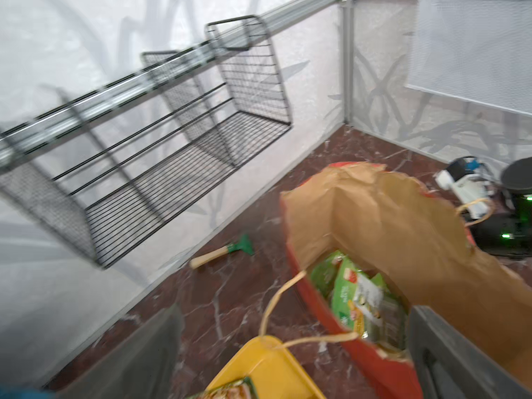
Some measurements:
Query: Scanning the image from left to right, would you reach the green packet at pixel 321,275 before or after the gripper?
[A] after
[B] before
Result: [A] after
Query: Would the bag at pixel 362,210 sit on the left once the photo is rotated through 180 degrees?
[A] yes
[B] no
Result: [A] yes
